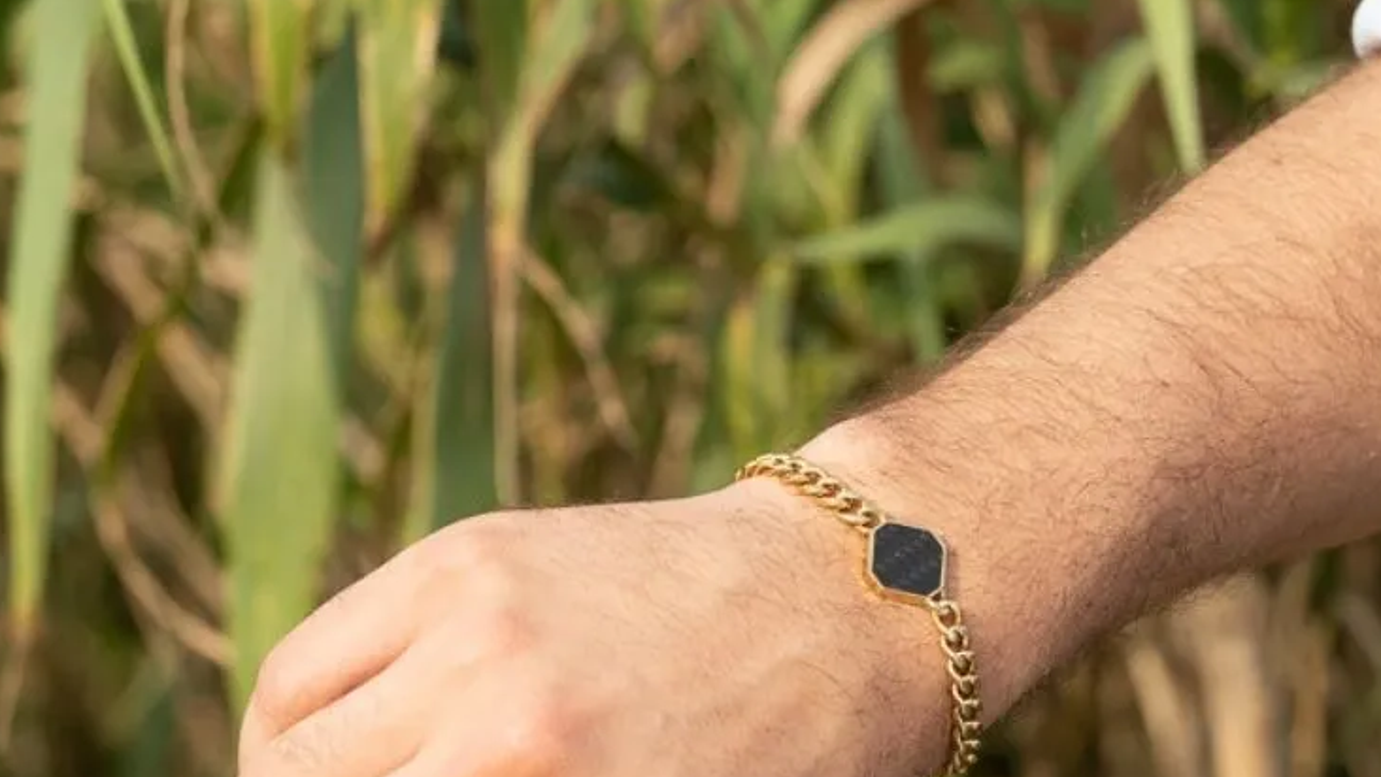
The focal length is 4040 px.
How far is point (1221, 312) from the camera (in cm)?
78.8
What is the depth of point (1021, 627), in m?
0.74
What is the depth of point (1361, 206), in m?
0.81
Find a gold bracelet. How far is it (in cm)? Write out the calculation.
Location: (902, 583)
Edges: (780, 451), (980, 753)
Size in pixels = √((980 - 780)² + (753 - 451)²) = 362 px
Physical size ≈ 6.5 cm
Depth = focal length × physical size / size in pixels = 4040 × 6.5 / 362 = 72.5 cm
